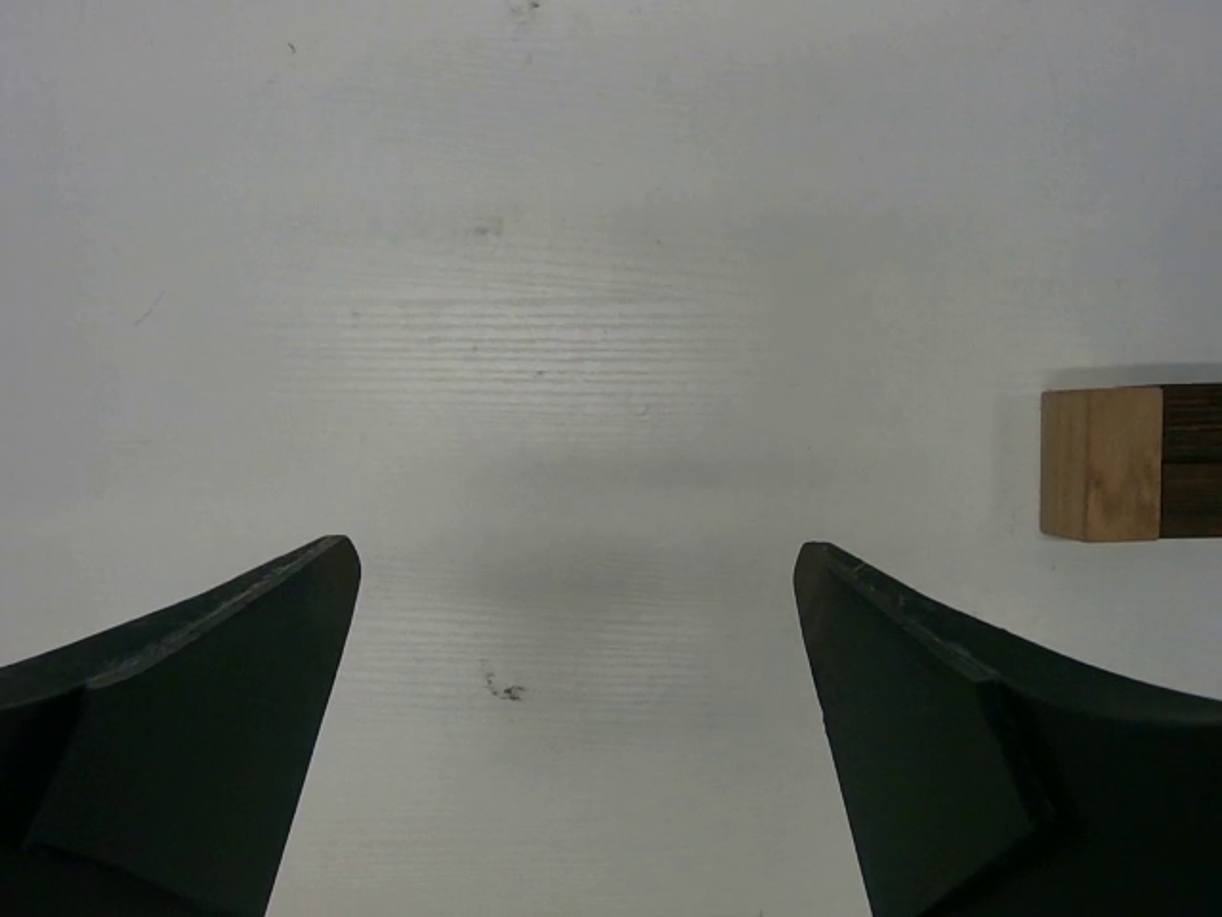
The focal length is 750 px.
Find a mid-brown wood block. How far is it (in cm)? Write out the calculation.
Position in the image: (1131, 467)
Edges: (1131, 388), (1131, 539)
Apparent span = 539 - 388 = 151 px
Real span ≈ 5.7 cm
Depth = focal length * real span / apparent span = 750 * 5.7 / 151 = 28.3 cm
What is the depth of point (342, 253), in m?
0.291
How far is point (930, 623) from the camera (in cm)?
9.8
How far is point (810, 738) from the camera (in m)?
0.310
